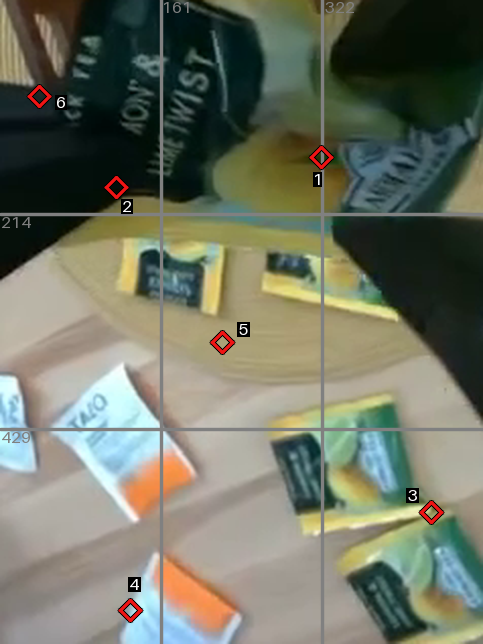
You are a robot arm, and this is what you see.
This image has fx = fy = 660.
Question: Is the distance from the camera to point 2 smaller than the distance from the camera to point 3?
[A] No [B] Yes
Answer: [B] Yes

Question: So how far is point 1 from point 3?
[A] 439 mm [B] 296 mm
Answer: [B] 296 mm

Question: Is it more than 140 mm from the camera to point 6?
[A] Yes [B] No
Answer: [B] No

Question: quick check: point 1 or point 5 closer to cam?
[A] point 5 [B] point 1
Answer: [B] point 1

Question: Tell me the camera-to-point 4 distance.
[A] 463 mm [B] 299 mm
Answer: [A] 463 mm

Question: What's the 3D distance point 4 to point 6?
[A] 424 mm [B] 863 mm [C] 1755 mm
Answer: [A] 424 mm

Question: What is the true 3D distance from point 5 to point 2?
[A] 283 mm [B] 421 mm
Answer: [A] 283 mm

